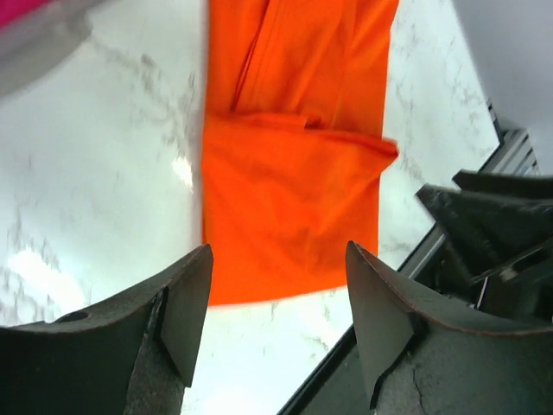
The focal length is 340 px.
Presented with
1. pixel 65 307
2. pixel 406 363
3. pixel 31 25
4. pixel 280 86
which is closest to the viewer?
pixel 406 363

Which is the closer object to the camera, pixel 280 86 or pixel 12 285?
pixel 12 285

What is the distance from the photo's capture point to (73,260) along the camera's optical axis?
281mm

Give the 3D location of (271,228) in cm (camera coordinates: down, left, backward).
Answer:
(2.0, 1.0, -34.7)

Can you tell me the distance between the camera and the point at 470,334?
2.02 inches

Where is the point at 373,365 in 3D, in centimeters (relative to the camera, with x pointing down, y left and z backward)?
(4.9, -2.9, -10.6)

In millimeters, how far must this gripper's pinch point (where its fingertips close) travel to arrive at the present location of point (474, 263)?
178

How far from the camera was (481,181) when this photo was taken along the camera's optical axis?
0.318 meters

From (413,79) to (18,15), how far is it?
421 mm

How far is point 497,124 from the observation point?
1.900 feet

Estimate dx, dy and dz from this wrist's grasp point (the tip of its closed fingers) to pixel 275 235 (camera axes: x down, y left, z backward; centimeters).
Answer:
(0.9, 0.4, -20.1)

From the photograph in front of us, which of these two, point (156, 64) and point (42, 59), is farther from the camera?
point (156, 64)

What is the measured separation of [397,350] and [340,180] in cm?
30.5

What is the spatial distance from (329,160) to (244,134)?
0.330 feet

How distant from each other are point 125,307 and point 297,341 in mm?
359

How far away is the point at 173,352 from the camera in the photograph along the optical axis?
0.094 metres

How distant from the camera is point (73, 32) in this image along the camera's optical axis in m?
0.263

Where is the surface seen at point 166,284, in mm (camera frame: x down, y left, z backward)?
(21, 32, -95)

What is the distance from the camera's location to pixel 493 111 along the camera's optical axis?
23.54 inches

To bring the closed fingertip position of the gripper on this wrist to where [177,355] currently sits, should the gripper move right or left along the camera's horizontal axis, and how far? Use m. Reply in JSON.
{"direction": "left", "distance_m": 0.029}

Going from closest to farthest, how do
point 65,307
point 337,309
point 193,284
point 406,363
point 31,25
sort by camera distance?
point 406,363 < point 193,284 < point 31,25 < point 65,307 < point 337,309

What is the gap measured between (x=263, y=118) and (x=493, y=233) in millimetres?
213

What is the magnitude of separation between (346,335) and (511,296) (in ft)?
0.653

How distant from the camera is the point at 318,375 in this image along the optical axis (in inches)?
16.91

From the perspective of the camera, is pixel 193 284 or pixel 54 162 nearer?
pixel 193 284

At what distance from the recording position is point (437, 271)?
19.63 inches

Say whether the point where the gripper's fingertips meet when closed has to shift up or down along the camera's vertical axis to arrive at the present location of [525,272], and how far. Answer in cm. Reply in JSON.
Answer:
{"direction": "down", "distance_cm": 2.7}
